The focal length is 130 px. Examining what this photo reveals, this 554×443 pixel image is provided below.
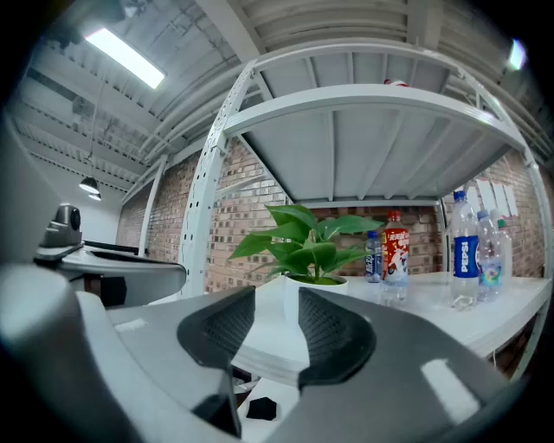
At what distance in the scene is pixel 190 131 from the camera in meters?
1.673

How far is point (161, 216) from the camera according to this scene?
148.4 centimetres

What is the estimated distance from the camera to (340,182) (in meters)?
0.518

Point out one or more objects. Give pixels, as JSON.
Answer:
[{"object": "shelf", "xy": [520, 298]}, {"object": "clear bottle", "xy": [465, 251]}]

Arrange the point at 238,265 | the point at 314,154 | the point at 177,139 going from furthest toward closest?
1. the point at 177,139
2. the point at 238,265
3. the point at 314,154

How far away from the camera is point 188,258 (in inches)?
7.49

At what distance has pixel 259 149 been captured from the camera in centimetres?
35.0

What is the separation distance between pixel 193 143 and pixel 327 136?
2190 mm

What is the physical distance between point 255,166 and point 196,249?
0.961 m

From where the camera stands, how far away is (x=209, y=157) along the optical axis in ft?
0.753

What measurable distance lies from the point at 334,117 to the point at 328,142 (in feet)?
0.247

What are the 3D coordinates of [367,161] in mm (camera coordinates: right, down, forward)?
(289, -198, 357)

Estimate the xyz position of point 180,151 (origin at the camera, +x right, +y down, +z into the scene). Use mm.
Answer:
(-1660, -1187, 1747)

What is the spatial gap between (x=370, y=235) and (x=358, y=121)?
0.421 metres

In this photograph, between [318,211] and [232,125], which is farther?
[318,211]

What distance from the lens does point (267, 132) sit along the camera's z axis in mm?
290

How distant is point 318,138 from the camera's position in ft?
0.968

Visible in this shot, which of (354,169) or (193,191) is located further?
(354,169)
